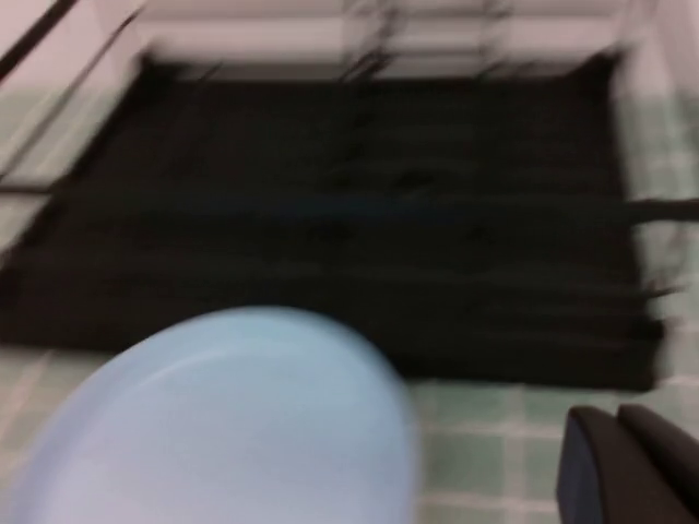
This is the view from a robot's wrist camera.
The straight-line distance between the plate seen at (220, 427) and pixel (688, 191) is 356 millimeters.
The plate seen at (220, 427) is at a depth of 350 millimeters.
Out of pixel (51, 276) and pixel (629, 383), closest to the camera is pixel (629, 383).
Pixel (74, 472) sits 337 millimeters from the camera.
